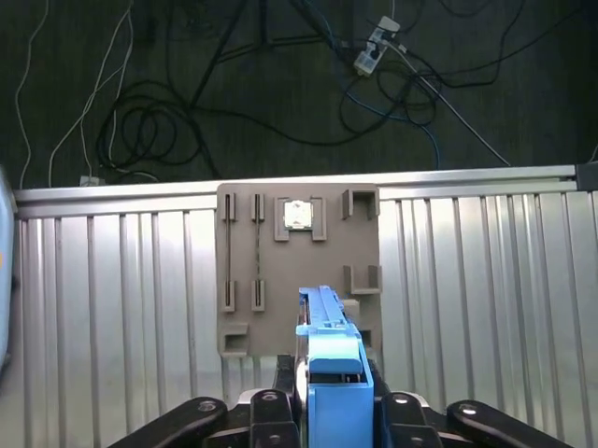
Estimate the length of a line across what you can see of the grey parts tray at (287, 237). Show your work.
True size ≈ 20.1 cm
Edges: (216, 270), (380, 267)
Size in the image = sqrt((380 - 216)^2 + (270 - 267)^2) = 164 px
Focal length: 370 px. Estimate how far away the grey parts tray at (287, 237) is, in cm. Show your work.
Depth = focal length * true size / size in the image = 370 * 20.1 / 164 = 45.3 cm
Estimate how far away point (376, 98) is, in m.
1.336
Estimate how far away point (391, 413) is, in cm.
10.6
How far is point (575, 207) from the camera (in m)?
0.504
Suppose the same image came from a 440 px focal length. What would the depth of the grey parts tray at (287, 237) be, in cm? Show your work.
Depth = focal length * true size / size in the image = 440 * 20.1 / 164 = 53.9 cm
